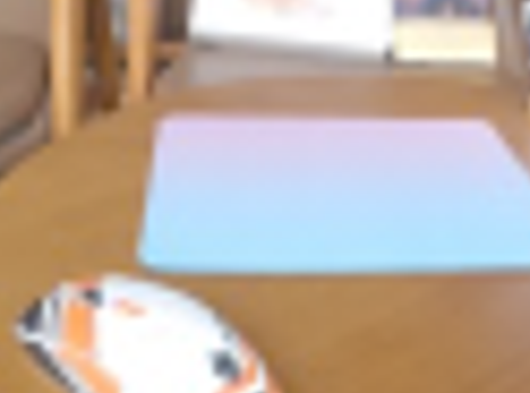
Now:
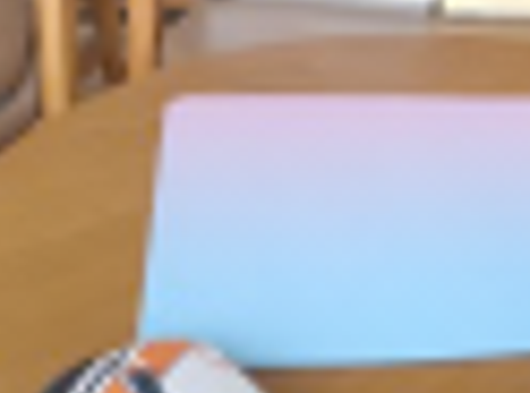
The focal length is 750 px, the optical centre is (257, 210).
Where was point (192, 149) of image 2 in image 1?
[177, 156]
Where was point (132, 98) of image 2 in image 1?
[128, 120]
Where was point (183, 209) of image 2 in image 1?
[171, 187]
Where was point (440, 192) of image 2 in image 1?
[352, 179]
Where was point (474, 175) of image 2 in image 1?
[380, 169]
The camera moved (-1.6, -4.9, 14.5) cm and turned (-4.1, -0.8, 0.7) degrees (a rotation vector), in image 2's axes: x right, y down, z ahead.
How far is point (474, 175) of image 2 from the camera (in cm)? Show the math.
In image 1: (380, 169)
Lens distortion: too large to triangulate
Depth by eye: about 36.0 cm
